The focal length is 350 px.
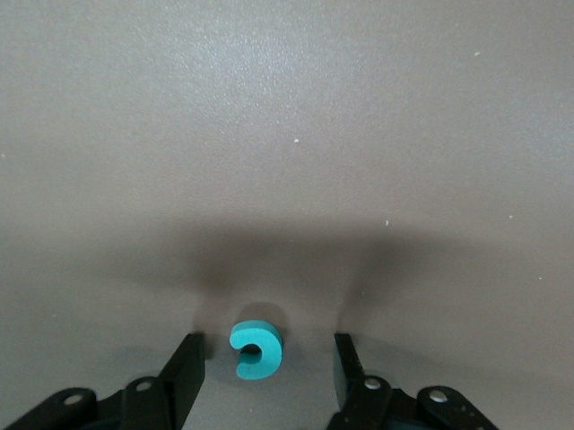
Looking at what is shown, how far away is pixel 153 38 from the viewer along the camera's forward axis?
0.13 meters

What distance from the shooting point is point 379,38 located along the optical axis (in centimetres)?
13.4

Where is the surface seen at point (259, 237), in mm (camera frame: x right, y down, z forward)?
(-13, 8, 148)

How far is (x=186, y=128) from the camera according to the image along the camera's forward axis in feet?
0.46

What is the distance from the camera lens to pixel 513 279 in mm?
153

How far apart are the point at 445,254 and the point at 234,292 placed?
0.305 ft

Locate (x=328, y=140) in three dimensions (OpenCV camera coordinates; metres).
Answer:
(0.016, -0.032, 0.141)

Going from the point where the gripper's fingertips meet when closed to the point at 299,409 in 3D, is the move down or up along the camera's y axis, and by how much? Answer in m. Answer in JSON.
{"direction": "down", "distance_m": 0.028}

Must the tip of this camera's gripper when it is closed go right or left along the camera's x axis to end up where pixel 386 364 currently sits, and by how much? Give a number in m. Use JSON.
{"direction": "right", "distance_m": 0.055}

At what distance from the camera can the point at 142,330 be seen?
0.506ft

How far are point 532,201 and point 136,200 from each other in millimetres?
167

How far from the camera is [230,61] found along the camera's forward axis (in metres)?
0.14

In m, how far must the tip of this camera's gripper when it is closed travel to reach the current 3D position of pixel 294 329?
0.02

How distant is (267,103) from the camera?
13.8cm

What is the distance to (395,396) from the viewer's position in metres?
0.11

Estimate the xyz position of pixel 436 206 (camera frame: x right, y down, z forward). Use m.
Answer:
(0.062, -0.005, 0.146)

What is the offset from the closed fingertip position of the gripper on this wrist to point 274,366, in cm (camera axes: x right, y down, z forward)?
(0.4, 0.3, -1.2)

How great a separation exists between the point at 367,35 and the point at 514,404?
7.09 inches

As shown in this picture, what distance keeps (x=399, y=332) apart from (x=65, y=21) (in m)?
0.19

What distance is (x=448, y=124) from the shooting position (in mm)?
140

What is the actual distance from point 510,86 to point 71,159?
0.18 meters

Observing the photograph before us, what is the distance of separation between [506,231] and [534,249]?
0.052 ft
